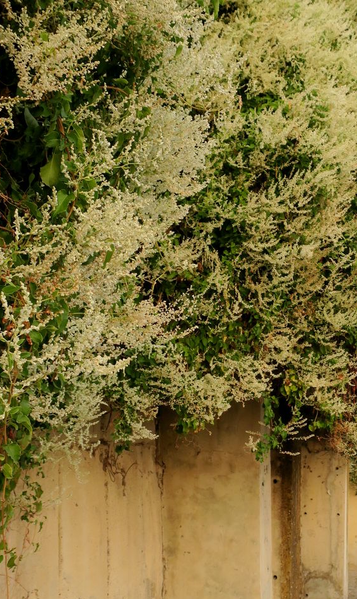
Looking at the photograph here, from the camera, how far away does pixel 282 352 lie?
478cm

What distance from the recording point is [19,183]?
303 cm

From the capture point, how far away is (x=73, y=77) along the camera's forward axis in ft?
9.61

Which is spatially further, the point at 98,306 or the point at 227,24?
the point at 227,24

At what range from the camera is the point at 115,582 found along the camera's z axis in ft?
16.1

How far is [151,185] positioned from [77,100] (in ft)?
1.53

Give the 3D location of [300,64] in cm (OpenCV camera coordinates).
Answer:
(79, -152, 499)

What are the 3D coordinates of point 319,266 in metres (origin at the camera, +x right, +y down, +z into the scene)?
(0.92, -0.22, 4.91)

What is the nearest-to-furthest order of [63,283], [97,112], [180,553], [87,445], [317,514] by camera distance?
[63,283] < [97,112] < [87,445] < [180,553] < [317,514]

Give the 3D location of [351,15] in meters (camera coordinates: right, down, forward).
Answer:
(1.42, -2.33, 6.33)

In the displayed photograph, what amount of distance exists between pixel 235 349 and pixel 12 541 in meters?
1.79

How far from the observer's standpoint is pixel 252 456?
18.8ft

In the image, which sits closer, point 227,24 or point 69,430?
point 69,430

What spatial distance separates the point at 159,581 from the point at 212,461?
103 cm

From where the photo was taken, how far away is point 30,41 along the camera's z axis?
267 centimetres

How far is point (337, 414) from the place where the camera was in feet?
17.5

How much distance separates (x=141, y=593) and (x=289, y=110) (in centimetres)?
351

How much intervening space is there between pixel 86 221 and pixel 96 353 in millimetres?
792

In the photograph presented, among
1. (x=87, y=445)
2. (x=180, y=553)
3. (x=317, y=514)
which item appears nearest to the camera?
(x=87, y=445)

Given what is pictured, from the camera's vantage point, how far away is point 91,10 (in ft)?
9.67

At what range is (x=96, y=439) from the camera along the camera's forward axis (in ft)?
15.5

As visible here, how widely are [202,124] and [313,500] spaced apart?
8671 mm
